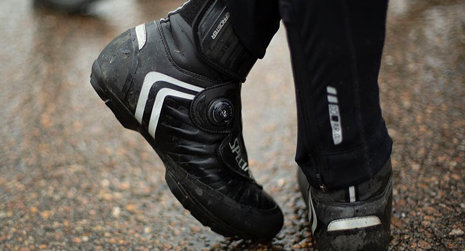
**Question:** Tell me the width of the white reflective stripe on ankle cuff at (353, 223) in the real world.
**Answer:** 12 millimeters

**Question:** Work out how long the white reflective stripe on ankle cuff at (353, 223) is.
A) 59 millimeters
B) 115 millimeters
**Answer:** A)

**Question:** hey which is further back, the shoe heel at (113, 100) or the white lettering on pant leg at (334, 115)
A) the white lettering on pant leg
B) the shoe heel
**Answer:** B)

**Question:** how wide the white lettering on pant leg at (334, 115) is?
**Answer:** 11 millimeters

